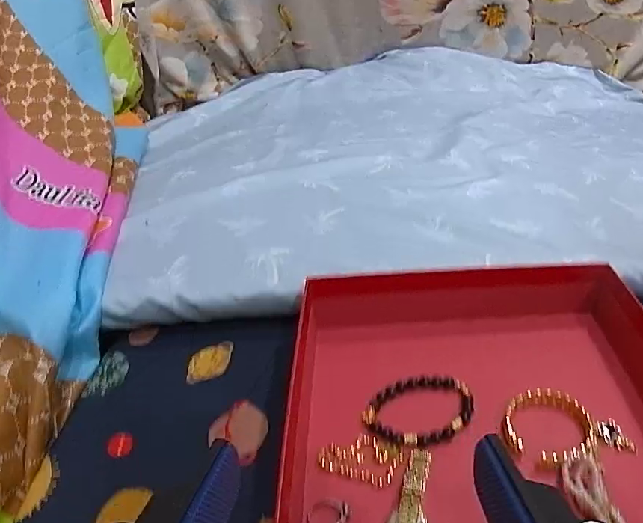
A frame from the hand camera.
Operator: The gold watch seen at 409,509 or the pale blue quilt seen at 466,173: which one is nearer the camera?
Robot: The gold watch is nearer the lens.
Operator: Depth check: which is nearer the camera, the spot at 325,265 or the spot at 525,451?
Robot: The spot at 525,451 is closer.
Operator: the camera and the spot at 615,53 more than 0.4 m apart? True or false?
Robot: true
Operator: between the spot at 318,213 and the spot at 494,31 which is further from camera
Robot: I think the spot at 494,31.
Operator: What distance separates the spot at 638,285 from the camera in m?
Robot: It's roughly 0.327 m from the lens.
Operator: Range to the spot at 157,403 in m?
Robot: That's 0.310 m.
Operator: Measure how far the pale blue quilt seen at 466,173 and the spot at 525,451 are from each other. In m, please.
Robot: Just about 0.351 m.
